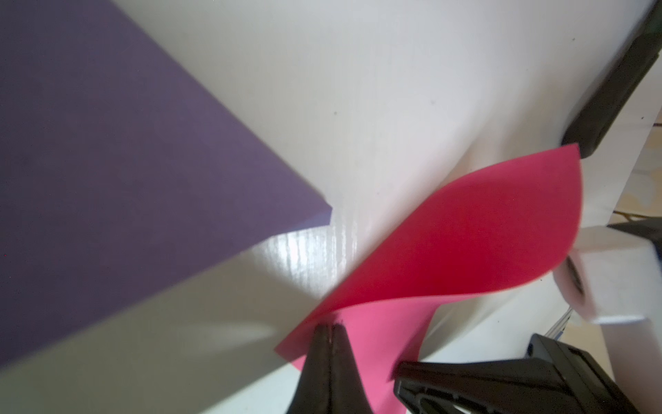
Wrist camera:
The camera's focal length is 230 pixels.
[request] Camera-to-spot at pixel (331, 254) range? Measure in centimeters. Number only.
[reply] 8.9
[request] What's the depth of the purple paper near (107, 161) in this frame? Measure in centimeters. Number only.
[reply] 4.8
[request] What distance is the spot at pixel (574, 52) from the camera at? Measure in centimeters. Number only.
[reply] 13.3
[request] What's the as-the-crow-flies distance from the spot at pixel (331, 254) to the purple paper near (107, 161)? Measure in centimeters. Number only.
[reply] 6.8
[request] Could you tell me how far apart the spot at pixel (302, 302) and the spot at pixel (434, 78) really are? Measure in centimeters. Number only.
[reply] 9.1
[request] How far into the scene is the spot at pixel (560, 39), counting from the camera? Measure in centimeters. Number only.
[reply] 11.9
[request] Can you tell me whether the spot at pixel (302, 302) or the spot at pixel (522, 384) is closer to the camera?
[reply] spot at pixel (302, 302)
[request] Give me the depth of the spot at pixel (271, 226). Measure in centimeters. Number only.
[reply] 7.2
